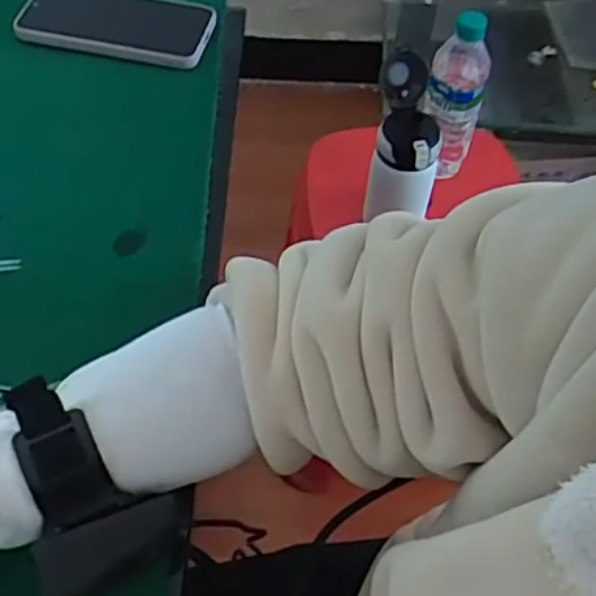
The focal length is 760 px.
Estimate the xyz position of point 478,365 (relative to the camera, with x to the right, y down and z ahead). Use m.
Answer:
(0.077, 0.029, 0.323)

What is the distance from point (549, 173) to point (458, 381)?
3.677 ft

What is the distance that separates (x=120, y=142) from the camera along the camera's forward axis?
0.648 m

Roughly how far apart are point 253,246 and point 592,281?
3.879 ft

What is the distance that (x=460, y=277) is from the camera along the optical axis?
12.55 inches

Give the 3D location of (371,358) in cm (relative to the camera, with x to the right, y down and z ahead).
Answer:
(3.4, 2.8, 34.9)

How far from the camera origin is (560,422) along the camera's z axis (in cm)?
27.1

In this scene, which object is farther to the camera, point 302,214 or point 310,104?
point 310,104

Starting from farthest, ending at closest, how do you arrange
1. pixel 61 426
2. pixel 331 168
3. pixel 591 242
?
pixel 331 168, pixel 61 426, pixel 591 242

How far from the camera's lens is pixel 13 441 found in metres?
0.361

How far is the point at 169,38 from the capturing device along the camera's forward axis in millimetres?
606

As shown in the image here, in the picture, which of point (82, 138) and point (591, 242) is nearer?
point (591, 242)

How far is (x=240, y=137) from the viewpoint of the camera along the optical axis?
1642mm

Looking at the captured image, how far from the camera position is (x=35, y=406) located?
377 millimetres

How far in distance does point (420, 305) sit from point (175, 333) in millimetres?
144

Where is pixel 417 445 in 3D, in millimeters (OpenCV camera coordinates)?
(55, 68, 348)

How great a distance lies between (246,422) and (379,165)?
1.636ft

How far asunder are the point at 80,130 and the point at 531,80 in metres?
0.767

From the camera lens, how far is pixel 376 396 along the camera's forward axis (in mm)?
353

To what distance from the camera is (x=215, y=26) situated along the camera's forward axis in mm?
627

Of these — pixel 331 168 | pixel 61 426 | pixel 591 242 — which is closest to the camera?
pixel 591 242

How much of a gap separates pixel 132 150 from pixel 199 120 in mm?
69

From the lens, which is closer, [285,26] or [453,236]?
[453,236]
